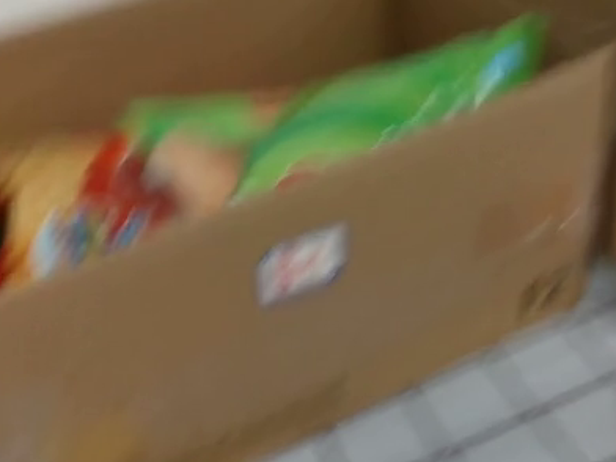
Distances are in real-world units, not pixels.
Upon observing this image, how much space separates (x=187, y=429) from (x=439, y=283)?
134mm

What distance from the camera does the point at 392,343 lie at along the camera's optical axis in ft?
1.512

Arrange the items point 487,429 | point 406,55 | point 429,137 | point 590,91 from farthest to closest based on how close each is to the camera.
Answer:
point 406,55 → point 487,429 → point 590,91 → point 429,137

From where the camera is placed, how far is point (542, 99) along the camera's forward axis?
414 millimetres

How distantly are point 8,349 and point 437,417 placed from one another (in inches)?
8.64

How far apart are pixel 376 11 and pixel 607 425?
283 millimetres

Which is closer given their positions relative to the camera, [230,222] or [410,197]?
[230,222]

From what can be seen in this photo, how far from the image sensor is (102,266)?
349mm

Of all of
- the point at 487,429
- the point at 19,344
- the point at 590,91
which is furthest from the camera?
the point at 487,429

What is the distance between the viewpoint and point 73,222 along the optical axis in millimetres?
449

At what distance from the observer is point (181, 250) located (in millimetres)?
363

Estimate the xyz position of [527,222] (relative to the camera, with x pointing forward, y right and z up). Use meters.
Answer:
(0.456, 0.106, 0.004)

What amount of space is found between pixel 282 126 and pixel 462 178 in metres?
0.085

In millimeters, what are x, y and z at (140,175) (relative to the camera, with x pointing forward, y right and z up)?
(474, -83, 28)

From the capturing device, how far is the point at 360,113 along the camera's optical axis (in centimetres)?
42.8

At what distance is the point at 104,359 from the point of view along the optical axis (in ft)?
1.232

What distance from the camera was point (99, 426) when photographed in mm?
397

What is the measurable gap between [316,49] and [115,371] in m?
0.277

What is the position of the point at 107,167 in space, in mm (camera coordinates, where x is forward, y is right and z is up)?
(476, -100, 32)

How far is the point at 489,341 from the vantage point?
50.3 cm

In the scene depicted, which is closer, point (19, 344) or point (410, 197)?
point (19, 344)

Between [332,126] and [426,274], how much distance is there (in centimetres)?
8.2

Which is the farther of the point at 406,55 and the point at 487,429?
the point at 406,55
